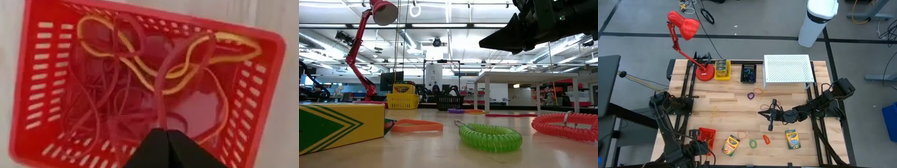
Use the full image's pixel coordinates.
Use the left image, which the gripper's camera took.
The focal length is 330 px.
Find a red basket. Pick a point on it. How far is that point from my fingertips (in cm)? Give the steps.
Where the fingertips would meet: pixel (167, 147), depth ≈ 11.0 cm
Red basket: pixel (38, 77), depth ≈ 22.3 cm
Ahead = object depth - fingertip depth = 22.3 - 11.0 = 11.3 cm
Right of the fingertips ≈ -7.7 cm
Down from the fingertips ≈ -2.7 cm
Straight-line distance = √(ahead² + right² + down²) = √(11.3² + (-7.7)² + (-2.7)²) = 13.9 cm
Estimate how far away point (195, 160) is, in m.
0.08
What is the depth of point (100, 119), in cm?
25.7
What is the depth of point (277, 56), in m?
0.17
